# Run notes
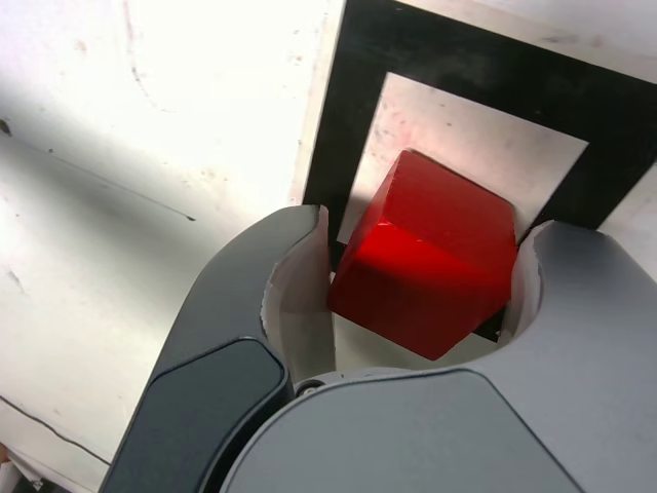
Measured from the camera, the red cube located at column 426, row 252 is 0.100 m away.
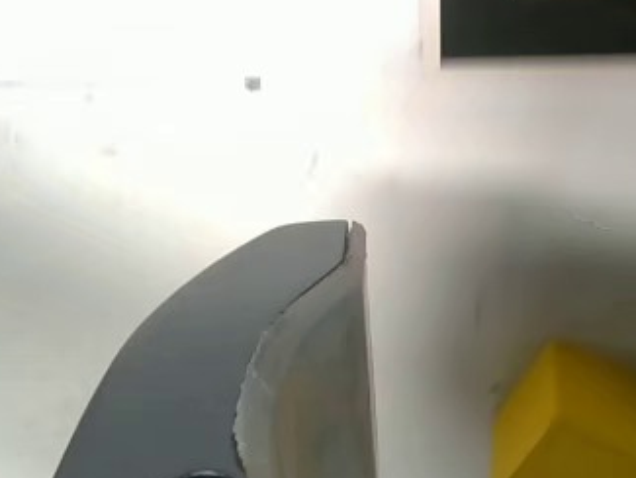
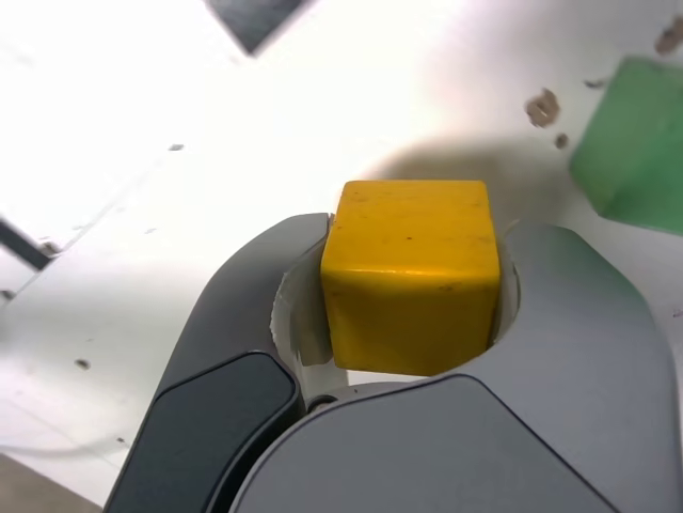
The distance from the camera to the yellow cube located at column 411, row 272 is 0.092 m.
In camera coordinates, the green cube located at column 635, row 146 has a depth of 0.119 m.
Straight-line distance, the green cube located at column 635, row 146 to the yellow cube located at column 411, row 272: 0.083 m.
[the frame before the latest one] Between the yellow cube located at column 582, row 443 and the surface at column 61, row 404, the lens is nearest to the yellow cube located at column 582, row 443.
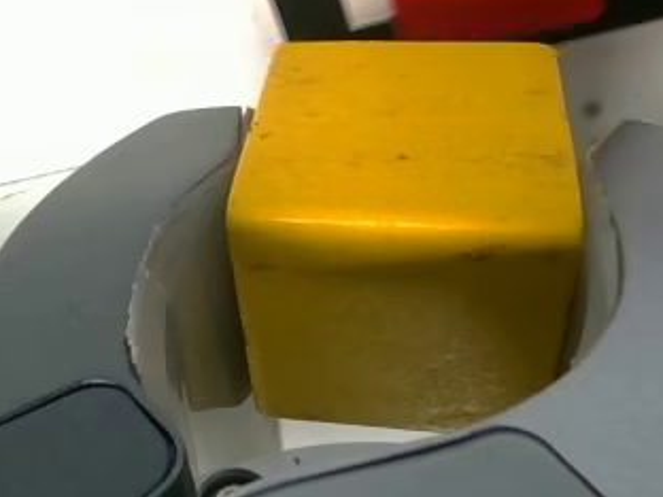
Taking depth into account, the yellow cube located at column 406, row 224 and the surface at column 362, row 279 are 0.009 m apart.
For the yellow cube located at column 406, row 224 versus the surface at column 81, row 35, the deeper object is the surface at column 81, row 35.
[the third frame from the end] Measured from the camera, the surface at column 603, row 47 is 0.194 m away.
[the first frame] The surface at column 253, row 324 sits 0.077 m from the camera.
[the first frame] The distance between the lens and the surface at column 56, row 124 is 0.188 m.
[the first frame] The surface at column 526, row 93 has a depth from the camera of 0.112 m.
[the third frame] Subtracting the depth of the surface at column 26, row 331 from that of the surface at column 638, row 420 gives -0.226 m.
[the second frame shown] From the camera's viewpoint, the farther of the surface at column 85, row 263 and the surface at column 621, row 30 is the surface at column 85, row 263.
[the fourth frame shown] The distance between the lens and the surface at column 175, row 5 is 0.212 m.
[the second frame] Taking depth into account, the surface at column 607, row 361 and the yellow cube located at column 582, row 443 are 0.040 m apart.
